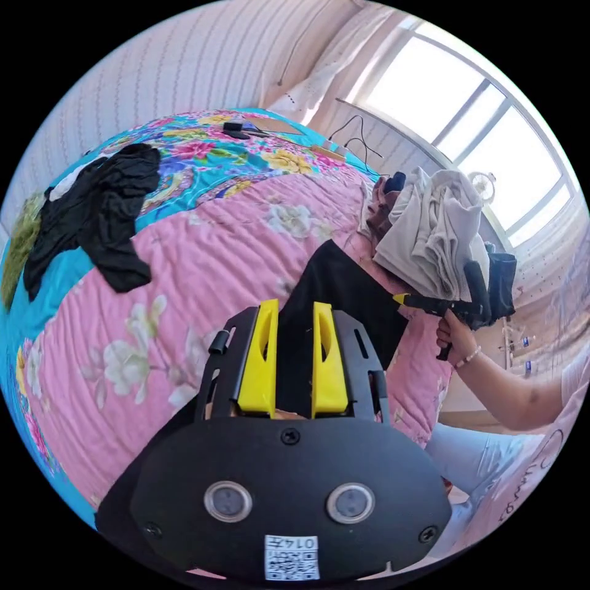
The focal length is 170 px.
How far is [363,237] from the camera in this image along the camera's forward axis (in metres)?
0.49

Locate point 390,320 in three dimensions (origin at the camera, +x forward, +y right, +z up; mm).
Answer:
(394, 231, -49)

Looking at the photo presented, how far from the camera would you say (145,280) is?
24.6 cm

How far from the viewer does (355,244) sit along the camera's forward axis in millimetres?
458

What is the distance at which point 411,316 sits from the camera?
1.395ft

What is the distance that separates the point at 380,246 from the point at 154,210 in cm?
59.4

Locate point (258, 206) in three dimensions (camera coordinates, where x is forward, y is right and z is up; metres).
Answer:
(0.405, -0.102, 0.245)

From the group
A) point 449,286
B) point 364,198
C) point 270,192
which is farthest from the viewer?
point 364,198

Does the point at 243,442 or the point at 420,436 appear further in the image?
the point at 420,436

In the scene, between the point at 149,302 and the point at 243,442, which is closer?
the point at 243,442

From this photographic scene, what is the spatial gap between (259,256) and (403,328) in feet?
1.28

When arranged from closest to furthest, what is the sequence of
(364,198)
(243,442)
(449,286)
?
(243,442) → (449,286) → (364,198)

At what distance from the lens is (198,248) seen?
0.30 metres

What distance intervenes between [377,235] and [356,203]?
18.8 centimetres

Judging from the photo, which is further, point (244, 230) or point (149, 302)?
point (244, 230)

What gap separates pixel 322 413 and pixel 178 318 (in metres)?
0.28

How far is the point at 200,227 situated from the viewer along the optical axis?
329 millimetres

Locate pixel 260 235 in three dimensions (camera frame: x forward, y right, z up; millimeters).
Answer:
(361, -82, 143)

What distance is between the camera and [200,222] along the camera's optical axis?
0.34m

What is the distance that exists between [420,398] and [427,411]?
54 millimetres

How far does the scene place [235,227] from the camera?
13.85 inches

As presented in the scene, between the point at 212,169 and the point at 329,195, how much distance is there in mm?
414

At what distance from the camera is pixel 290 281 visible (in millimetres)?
348
